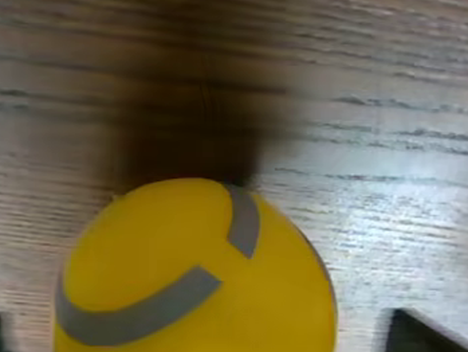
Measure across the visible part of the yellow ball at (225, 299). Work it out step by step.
True span ≈ 5.0 cm
Endpoints: (56, 299), (334, 299)
Span in the image = 334 - 56 = 278 px
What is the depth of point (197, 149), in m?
0.106
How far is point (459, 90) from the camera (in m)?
0.103
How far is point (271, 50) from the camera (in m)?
0.094
